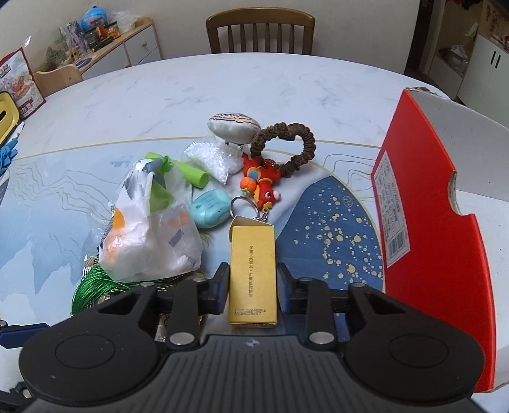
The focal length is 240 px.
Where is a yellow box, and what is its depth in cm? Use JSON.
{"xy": [252, 270], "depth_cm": 13.1}
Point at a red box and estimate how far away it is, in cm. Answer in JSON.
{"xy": [429, 222], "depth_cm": 12.0}
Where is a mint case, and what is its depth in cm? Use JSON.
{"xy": [211, 208], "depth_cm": 20.0}
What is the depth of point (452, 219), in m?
0.095
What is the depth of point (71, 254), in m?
0.200
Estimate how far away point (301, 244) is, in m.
0.199
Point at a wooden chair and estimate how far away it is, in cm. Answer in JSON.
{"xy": [260, 17], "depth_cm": 75.4}
